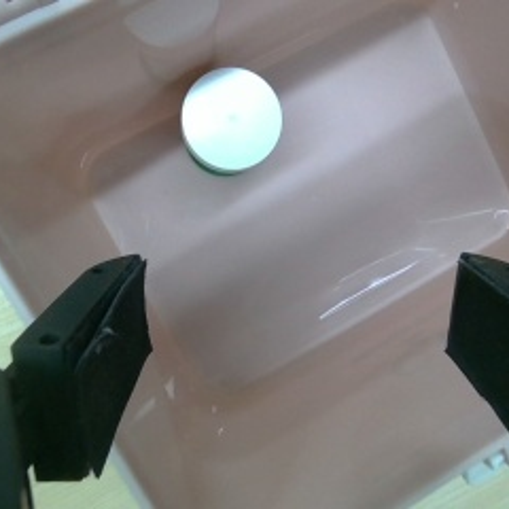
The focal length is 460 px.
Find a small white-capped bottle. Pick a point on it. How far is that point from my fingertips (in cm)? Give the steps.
Where the fingertips would meet: at (296, 281), depth ≈ 11.2 cm
Small white-capped bottle: at (230, 119), depth ≈ 18.1 cm
Ahead = object depth - fingertip depth = 18.1 - 11.2 = 6.9 cm
Right of the fingertips ≈ -1.9 cm
Down from the fingertips ≈ -5.9 cm
Straight-line distance = √(ahead² + right² + down²) = √(6.9² + (-1.9)² + (-5.9)²) = 9.3 cm
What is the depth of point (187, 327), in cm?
24.2
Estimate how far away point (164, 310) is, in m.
0.239
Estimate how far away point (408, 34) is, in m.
0.243
